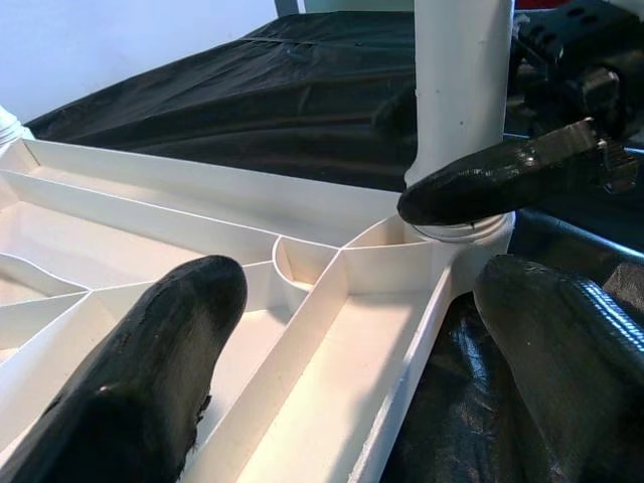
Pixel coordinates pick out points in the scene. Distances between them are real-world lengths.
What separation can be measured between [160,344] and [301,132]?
325 millimetres

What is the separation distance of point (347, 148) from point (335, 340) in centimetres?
18.7

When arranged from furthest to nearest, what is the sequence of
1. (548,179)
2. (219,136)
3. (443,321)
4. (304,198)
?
1. (219,136)
2. (304,198)
3. (443,321)
4. (548,179)

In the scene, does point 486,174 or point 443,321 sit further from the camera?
point 443,321

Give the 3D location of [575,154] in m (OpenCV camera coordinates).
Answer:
(0.087, -0.031, 0.143)

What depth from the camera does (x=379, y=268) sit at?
198 mm

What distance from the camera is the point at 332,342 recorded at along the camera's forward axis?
18.8cm

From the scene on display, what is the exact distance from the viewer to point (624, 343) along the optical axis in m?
0.06

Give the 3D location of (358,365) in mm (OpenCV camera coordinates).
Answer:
(14, 53, 176)

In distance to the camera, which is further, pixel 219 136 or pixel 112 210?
pixel 219 136

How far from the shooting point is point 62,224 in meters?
0.29

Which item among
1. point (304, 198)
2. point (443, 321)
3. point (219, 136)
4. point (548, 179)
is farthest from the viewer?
point (219, 136)

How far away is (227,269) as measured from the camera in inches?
3.64

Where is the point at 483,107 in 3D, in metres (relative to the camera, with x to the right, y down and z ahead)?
(0.061, -0.053, 0.160)

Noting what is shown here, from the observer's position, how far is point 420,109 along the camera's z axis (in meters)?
0.17

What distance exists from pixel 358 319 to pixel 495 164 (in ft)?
0.30

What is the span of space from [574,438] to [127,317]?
7.7 centimetres

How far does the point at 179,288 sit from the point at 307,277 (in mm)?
139

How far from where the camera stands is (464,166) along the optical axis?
15.2cm

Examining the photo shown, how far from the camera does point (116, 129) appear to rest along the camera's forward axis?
1.486ft

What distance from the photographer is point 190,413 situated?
0.242ft

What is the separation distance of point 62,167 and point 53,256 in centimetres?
13.2

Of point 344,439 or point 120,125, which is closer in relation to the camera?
point 344,439
